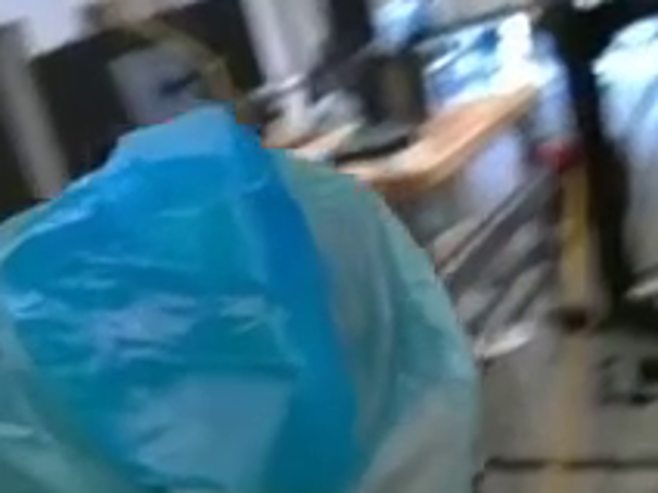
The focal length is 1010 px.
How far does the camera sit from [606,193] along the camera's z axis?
4.146 feet

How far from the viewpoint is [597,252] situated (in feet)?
4.199

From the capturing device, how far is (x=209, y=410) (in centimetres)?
8.1

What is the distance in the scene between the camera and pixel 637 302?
123.4 centimetres

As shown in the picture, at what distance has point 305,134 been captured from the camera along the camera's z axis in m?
3.357

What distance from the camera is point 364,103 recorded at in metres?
3.238

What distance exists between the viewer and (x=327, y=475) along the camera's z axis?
0.081 m

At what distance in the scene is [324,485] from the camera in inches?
3.17
